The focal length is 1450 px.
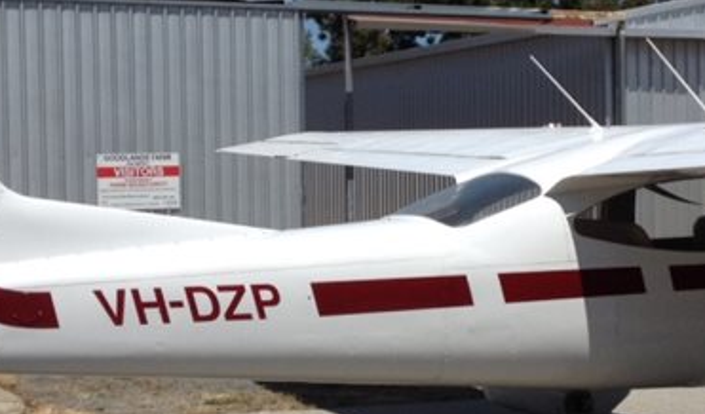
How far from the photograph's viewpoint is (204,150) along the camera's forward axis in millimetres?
17504

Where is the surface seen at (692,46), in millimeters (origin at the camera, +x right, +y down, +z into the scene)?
(4720, -2228, 19885)

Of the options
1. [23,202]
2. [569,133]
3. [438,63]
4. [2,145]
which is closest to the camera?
[23,202]

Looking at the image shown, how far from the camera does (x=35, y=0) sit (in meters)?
16.8

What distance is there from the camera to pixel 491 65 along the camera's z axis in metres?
22.0

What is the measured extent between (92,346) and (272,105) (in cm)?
1088

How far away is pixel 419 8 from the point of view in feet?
56.6

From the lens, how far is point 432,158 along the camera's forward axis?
33.6ft

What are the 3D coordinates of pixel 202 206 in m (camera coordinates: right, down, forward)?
(-1.79, -0.01, 17.56)

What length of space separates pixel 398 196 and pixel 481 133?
9.28 meters

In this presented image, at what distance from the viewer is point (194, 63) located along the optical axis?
17.5 metres

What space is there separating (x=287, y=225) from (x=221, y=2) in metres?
2.82

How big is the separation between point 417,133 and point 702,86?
28.5ft

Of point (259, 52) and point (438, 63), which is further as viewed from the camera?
point (438, 63)

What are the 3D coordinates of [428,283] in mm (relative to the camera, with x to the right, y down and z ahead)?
(403, 406, 7684)

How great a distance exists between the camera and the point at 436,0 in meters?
53.7

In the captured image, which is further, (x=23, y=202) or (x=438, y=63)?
(x=438, y=63)

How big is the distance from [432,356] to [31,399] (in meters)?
5.18

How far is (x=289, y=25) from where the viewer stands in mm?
17921

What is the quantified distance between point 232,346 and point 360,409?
151 inches

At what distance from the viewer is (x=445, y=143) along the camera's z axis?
1104cm

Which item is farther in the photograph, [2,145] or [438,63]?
[438,63]

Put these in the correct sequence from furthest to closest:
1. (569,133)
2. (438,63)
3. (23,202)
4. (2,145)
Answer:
(438,63), (2,145), (569,133), (23,202)
